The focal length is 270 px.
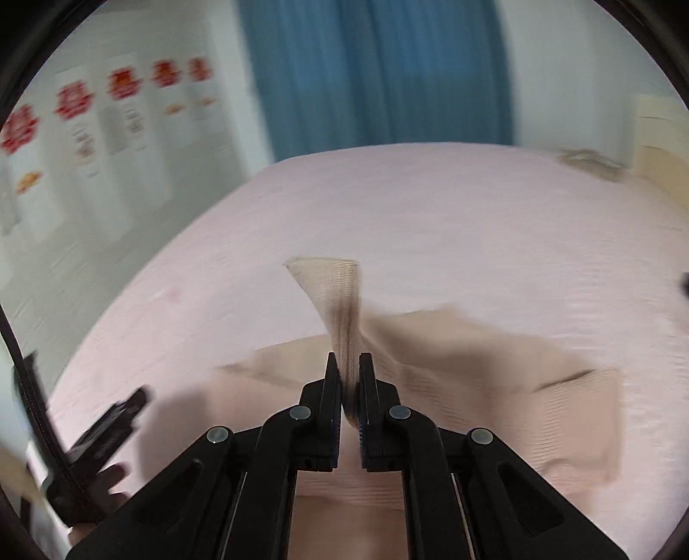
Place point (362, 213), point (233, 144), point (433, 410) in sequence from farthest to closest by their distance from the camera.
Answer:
point (233, 144) > point (362, 213) > point (433, 410)

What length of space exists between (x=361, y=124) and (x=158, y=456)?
6.635ft

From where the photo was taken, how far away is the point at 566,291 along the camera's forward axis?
32.5cm

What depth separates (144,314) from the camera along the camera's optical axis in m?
0.465

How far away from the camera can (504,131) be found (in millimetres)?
1388

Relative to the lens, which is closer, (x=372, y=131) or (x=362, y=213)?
(x=362, y=213)

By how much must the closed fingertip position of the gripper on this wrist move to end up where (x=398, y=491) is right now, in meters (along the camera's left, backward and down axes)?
(-0.042, -0.052, 0.134)

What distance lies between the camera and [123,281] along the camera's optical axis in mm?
1091

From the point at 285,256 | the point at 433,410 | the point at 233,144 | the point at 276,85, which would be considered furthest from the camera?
the point at 233,144

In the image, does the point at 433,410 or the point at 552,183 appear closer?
the point at 433,410

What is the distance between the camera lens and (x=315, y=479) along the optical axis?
201 mm

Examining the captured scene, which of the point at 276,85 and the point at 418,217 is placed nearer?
the point at 418,217

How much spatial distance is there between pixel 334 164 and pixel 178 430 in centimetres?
112.2

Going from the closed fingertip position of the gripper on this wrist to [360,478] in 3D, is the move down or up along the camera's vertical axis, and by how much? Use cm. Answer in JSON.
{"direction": "down", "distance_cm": 12.7}

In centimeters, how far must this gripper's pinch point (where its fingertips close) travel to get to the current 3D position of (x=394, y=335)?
19.1

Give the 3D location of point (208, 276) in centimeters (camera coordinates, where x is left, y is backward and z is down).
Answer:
(30.9, -52.7, -3.9)

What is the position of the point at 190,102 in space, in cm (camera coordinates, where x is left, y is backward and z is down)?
(117.2, -132.2, -141.6)

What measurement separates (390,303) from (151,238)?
159.3 centimetres

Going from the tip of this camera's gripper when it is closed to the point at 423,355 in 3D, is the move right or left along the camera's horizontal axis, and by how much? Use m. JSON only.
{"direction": "right", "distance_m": 0.084}

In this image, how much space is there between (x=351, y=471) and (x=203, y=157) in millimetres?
2157

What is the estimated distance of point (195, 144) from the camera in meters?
1.506

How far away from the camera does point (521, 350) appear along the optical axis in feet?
0.896

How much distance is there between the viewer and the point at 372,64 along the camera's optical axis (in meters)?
1.283

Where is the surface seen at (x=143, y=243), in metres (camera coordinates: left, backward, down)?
(1.222, -1.220, -0.300)

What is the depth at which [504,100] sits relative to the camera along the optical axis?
123.7 cm

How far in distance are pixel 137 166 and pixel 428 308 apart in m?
1.725

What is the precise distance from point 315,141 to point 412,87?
0.840 m
